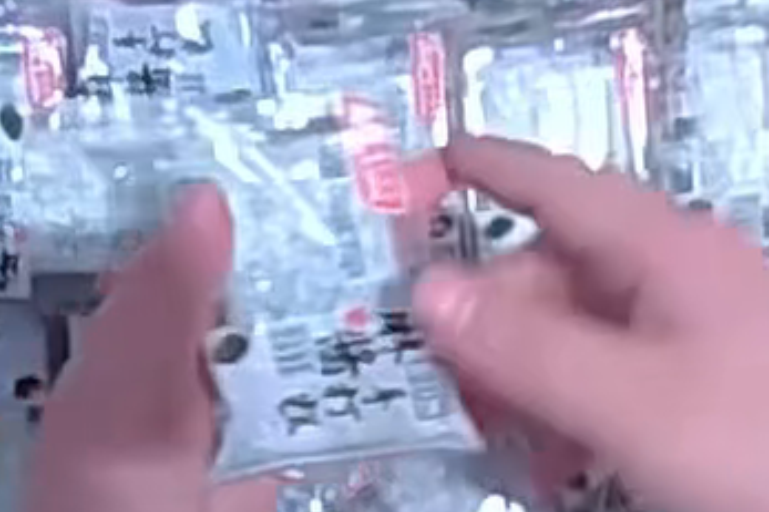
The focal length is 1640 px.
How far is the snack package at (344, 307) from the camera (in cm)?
42.0
